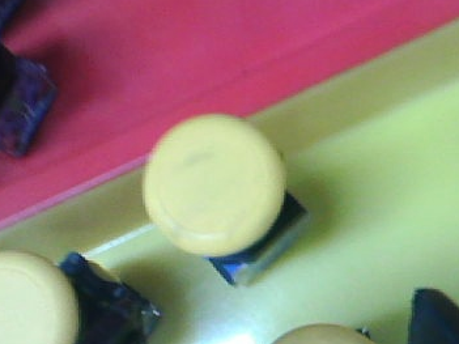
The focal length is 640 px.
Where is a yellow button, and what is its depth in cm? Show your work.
Pixel: (215, 177)
Edge pixels: (164, 135), (263, 234)
Span in the image = sqrt((263 - 164)^2 + (234 - 135)^2) = 140 px
Physical span: about 3.8 cm
Distance = focal length * physical span / span in the image = 640 * 3.8 / 140 = 17.4 cm
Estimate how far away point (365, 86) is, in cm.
23.3
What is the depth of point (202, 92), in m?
0.258
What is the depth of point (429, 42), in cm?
22.6
